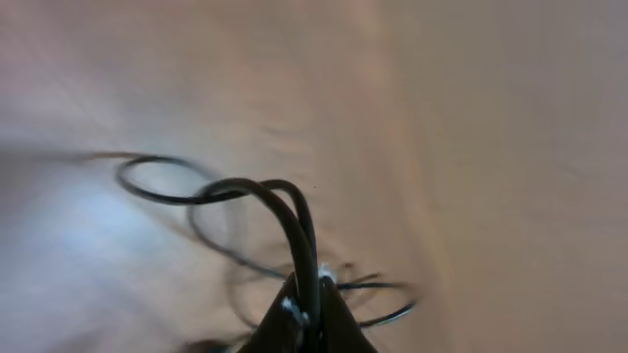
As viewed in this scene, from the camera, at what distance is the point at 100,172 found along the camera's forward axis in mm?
214

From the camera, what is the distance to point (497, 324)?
0.775 m

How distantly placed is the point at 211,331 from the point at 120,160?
0.545 ft

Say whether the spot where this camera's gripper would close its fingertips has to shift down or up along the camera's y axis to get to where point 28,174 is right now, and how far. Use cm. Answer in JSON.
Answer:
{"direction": "up", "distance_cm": 3.5}

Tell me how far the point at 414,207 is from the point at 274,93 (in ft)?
1.161

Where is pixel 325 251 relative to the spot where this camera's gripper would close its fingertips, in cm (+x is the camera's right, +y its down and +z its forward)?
(1.4, 5.7, 29.5)

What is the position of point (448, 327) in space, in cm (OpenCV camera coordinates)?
(30.5, 34.5, 72.2)

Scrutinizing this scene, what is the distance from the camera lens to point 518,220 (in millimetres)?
556

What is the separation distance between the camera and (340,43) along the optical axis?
1.294 ft

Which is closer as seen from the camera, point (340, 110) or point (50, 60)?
point (50, 60)

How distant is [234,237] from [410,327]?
0.434 meters

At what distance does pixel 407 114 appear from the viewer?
0.531 metres

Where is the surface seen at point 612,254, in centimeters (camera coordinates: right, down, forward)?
(47.2, 12.3, 50.1)

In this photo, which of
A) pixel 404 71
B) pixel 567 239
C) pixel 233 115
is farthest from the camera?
pixel 567 239

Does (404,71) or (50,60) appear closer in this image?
(50,60)

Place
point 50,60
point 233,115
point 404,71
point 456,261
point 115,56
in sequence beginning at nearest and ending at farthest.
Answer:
point 50,60
point 115,56
point 233,115
point 404,71
point 456,261

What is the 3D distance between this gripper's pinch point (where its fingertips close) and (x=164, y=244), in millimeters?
193

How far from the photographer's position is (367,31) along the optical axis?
0.436 meters

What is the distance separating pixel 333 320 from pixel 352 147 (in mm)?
367

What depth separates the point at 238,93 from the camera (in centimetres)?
29.1

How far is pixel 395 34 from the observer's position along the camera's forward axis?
1.535 ft

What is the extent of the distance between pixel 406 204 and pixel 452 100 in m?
0.181

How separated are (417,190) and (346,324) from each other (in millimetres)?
538

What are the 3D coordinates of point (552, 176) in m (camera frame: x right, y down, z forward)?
(0.357, -0.001, 0.474)

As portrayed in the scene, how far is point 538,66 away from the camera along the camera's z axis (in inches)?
15.58

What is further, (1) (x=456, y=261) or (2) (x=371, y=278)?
(1) (x=456, y=261)

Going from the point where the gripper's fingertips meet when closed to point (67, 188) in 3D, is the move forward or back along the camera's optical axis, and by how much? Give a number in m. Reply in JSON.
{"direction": "forward", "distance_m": 0.106}
